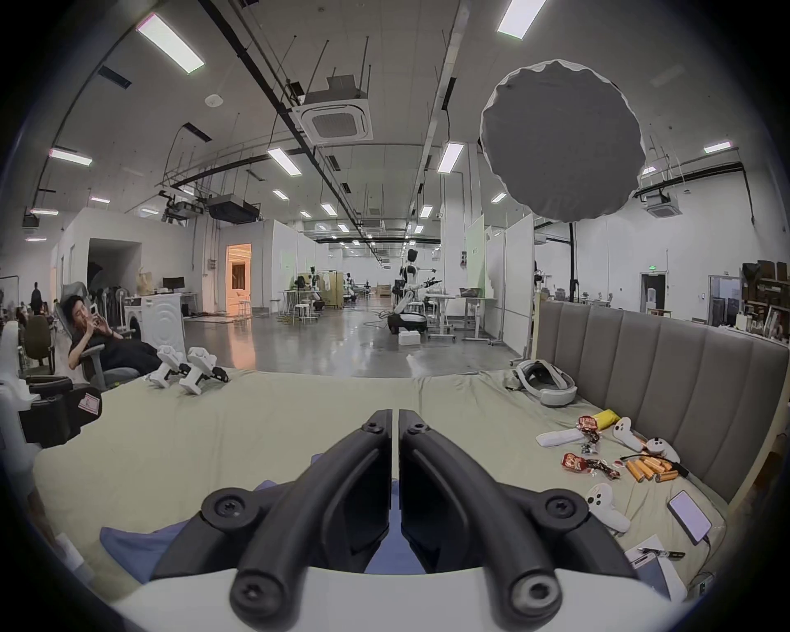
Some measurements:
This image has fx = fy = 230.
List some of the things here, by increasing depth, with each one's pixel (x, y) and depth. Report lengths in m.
1. red snack wrapper: [570, 461], 0.388 m
2. red snack wrapper: [585, 424], 0.494 m
3. white VR headset: [551, 386], 0.718 m

